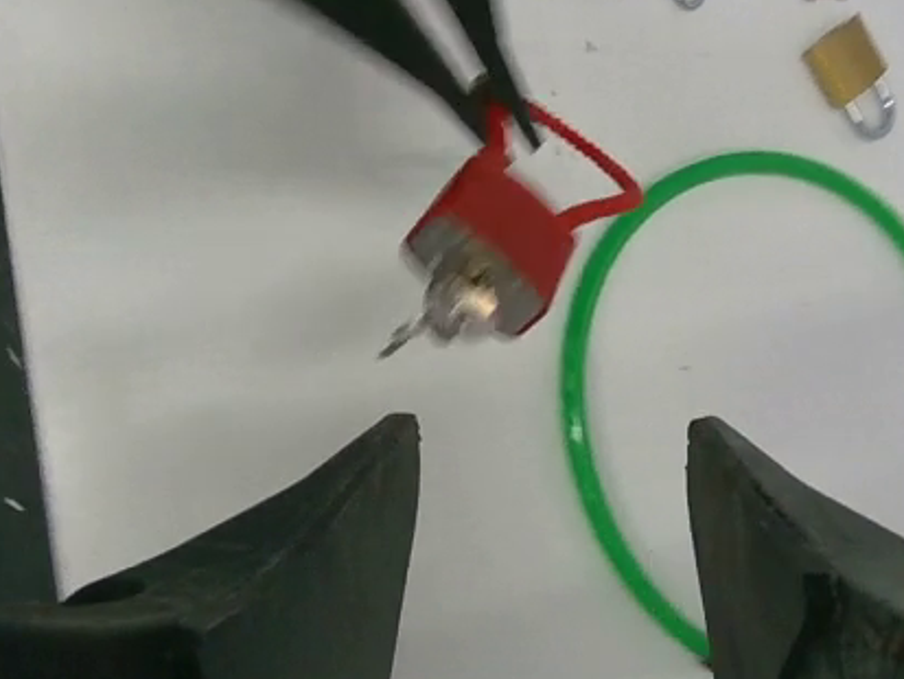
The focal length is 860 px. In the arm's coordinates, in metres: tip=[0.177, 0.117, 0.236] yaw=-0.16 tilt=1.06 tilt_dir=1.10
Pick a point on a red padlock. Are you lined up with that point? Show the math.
Red padlock: pixel (491, 246)
Where the gripper would land if it went straight down: (287, 433)
Error right in the image ≈ 0.003 m
Error up in the image ≈ 0.040 m
Image right, in the arm's axes = (cos(yaw), sin(yaw)) = (cos(-0.16), sin(-0.16)) = (0.987, -0.159)
Image up, in the arm's axes = (-sin(yaw), cos(yaw)) = (0.159, 0.987)
Move = error right * image right + error up * image up = 0.003 * (0.987, -0.159) + 0.040 * (0.159, 0.987) = (0.009, 0.039) m
Goal = tip + move = (0.177, 0.117) + (0.009, 0.039) = (0.186, 0.156) m
Distance to move = sqrt(0.009^2 + 0.039^2) = 0.040 m
Lined up (within 0.02 m)? 0.040 >= 0.02, so no
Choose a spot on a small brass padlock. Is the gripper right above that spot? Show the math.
Small brass padlock: pixel (845, 64)
Where the gripper would land if it went straight down: (287, 433)
Error right in the image ≈ 0.311 m
Error up in the image ≈ 0.216 m
Image right, in the arm's axes = (cos(yaw), sin(yaw)) = (cos(-0.16), sin(-0.16)) = (0.987, -0.159)
Image up, in the arm's axes = (-sin(yaw), cos(yaw)) = (0.159, 0.987)
Move = error right * image right + error up * image up = 0.311 * (0.987, -0.159) + 0.216 * (0.159, 0.987) = (0.341, 0.164) m
Goal = tip + move = (0.177, 0.117) + (0.341, 0.164) = (0.518, 0.281) m
Distance to move = sqrt(0.341^2 + 0.164^2) = 0.378 m
Lined up (within 0.02 m)? 0.378 >= 0.02, so no
